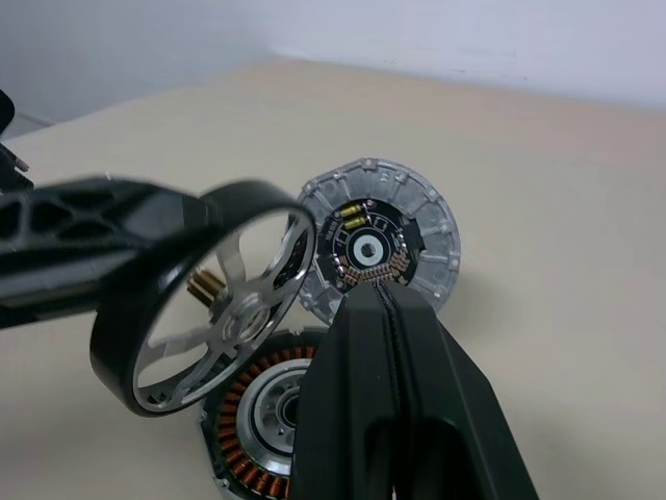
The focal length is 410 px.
Distance of the spot at pixel (420, 349) from the lens? A rough figure will do.
7 centimeters.
What is the depth value of the spot at pixel (248, 443)? A rough figure will do.
18 centimeters.
Which one is deeper in the image, the spot at pixel (372, 200) or the spot at pixel (468, 76)?
The spot at pixel (468, 76).
how far the spot at pixel (420, 349) from the spot at pixel (248, 443)
A rough figure will do.
14 centimeters.
Depth to the spot at pixel (390, 306), please. A rough figure will do.
8 centimeters.
camera to the spot at pixel (408, 226) distance pls
A rough figure will do.
20 centimeters.
Check: the spot at pixel (408, 251) nearer than 41 centimeters to camera?
Yes.
